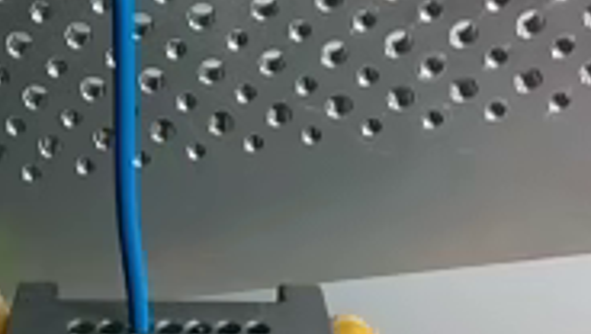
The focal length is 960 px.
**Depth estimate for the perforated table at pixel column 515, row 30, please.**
12.6 in

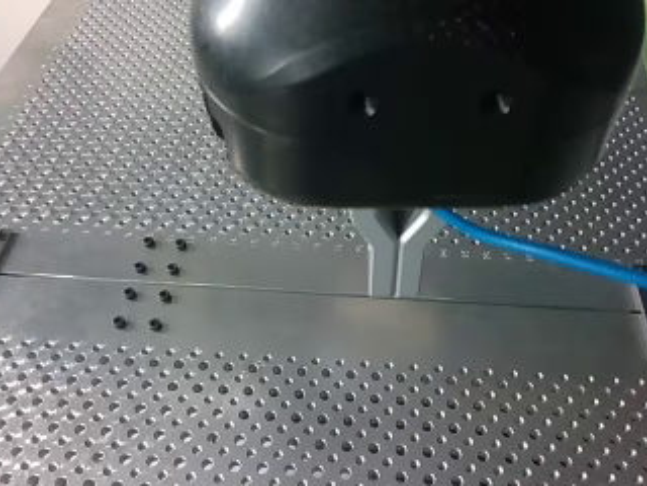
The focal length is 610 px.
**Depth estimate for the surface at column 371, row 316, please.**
20.7 in

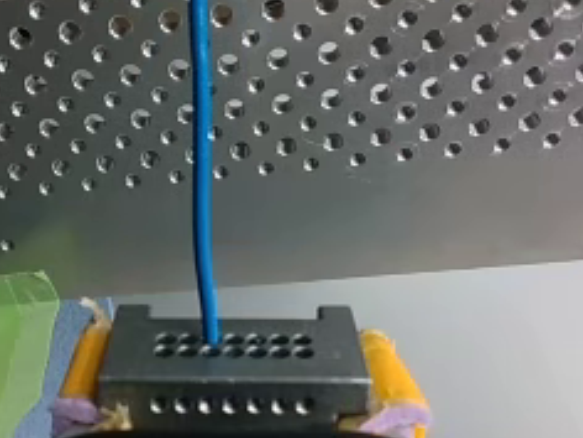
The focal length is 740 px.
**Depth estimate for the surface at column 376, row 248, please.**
14.1 in

